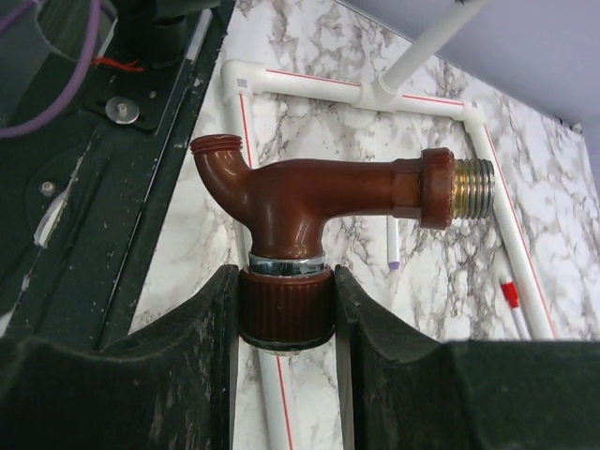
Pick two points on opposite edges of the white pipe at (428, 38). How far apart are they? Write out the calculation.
Physical span ≈ 2.5 cm
Edge pixels: (422, 32), (438, 49)
Span in the image = √((438 - 422)² + (49 - 32)²) = 23 px
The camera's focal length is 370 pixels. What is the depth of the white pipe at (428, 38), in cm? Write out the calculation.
Distance = focal length · physical span / span in the image = 370 · 2.5 / 23 = 40.2 cm
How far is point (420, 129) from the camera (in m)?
0.53
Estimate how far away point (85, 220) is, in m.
0.32
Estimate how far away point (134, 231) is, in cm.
33.3
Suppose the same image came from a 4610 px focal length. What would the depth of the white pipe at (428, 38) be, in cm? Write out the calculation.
Distance = focal length · physical span / span in the image = 4610 · 2.5 / 23 = 501.1 cm
